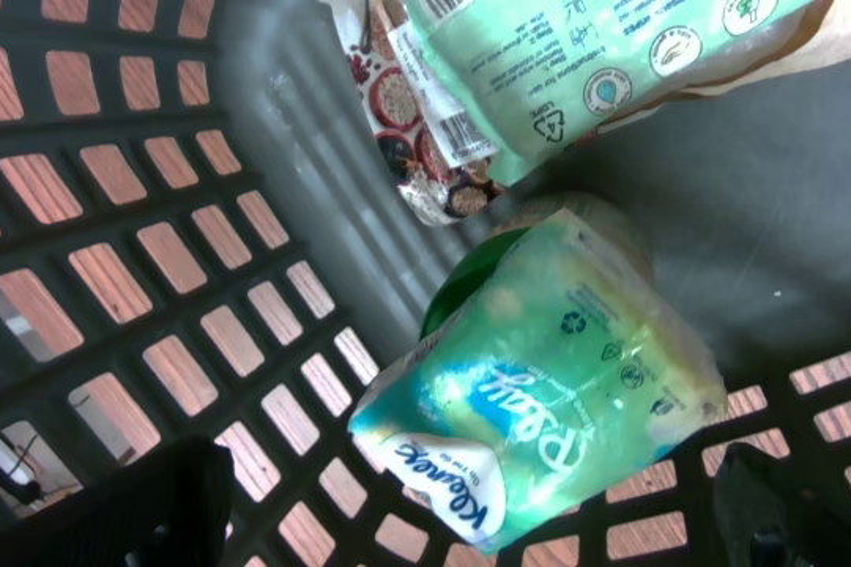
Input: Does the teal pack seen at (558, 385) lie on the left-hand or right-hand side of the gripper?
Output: right
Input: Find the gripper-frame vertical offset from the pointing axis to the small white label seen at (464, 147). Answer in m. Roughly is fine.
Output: up: 0.04
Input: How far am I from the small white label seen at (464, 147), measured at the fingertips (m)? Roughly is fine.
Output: 0.12
